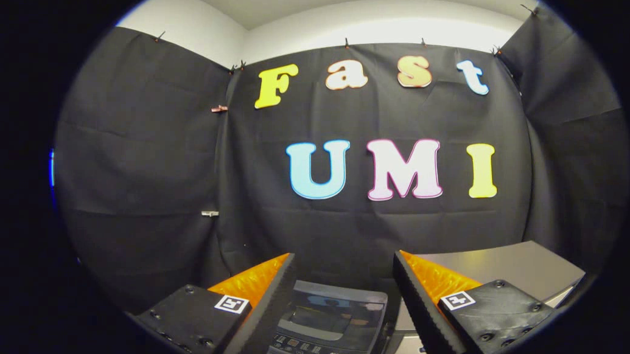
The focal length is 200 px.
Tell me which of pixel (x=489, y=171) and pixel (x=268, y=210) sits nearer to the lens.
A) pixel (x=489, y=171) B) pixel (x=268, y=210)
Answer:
A)
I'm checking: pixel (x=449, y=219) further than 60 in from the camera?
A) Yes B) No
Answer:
B)
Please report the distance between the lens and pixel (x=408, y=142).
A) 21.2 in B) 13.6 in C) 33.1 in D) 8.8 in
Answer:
C)
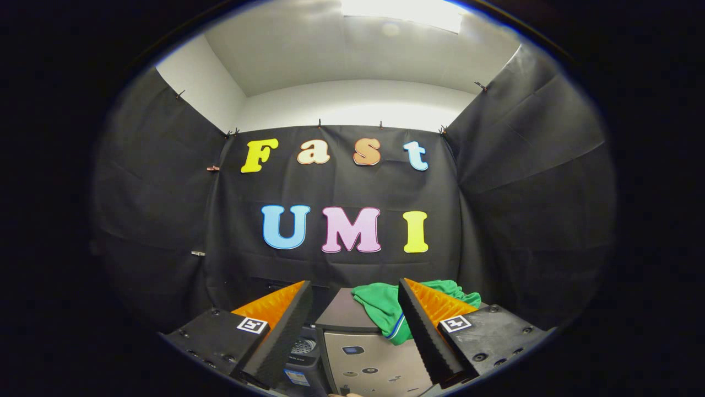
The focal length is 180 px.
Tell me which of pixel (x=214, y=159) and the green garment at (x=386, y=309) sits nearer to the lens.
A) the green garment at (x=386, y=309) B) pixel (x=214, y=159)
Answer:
A)
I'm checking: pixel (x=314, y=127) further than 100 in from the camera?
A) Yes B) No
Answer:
B)
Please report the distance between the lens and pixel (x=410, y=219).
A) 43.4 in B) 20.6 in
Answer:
A)
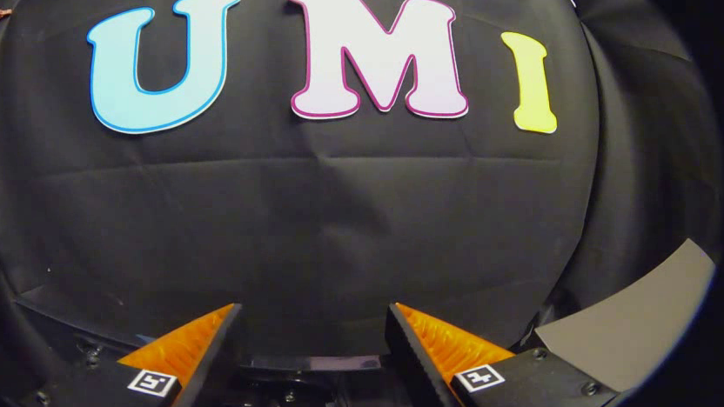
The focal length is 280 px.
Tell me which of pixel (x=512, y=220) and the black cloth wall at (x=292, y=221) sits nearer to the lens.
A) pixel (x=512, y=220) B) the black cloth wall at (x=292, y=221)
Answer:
B)
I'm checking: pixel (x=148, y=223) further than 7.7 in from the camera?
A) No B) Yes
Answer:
B)
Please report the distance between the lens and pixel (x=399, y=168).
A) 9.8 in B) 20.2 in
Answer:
B)
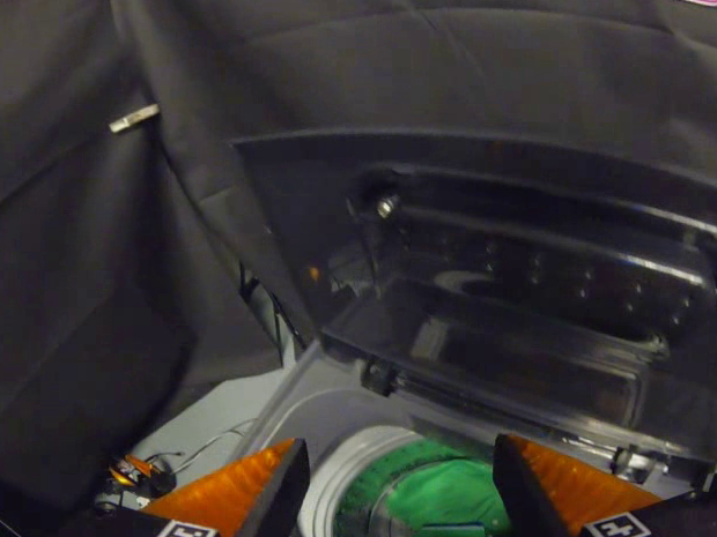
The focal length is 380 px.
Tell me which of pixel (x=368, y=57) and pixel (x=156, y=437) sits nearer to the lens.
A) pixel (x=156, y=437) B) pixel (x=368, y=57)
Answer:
B)
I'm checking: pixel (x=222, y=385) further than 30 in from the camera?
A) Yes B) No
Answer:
A)
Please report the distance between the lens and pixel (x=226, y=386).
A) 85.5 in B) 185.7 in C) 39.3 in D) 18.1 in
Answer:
C)
